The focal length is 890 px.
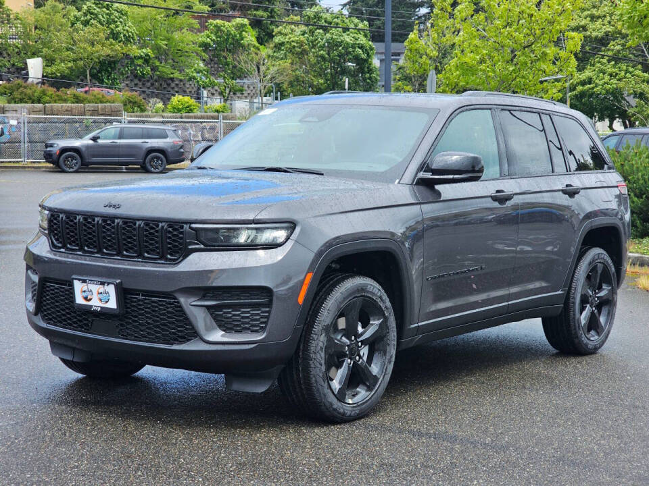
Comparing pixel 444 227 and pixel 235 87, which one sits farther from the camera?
pixel 235 87

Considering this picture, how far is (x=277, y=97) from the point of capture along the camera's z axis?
7269 centimetres

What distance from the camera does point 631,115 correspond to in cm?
5659

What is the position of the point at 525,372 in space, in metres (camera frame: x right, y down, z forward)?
(1.40, 0.90, 6.19)

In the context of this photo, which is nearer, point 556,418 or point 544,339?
point 556,418

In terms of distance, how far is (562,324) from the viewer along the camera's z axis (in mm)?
6570

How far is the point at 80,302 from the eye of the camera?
451 cm

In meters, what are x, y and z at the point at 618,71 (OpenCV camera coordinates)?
(19.14, -11.18, 57.62)

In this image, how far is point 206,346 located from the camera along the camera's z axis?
4.27 meters

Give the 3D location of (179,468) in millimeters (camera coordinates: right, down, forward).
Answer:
(-657, 1022, 4020)

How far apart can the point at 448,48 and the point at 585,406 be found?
166 ft

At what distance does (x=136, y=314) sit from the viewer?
4.37 meters

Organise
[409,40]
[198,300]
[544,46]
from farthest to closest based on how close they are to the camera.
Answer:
[409,40]
[544,46]
[198,300]

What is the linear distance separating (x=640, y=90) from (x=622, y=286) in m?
42.4

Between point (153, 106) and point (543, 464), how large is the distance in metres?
50.3

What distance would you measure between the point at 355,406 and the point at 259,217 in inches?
48.5

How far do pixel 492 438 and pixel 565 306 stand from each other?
2247 millimetres

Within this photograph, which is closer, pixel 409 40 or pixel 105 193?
pixel 105 193

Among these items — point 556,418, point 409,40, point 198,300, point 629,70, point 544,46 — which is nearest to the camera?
point 198,300

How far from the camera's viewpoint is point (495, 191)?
571 cm

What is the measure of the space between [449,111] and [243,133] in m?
1.49

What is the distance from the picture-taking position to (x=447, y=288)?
534cm

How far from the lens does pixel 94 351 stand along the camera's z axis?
4.55 meters
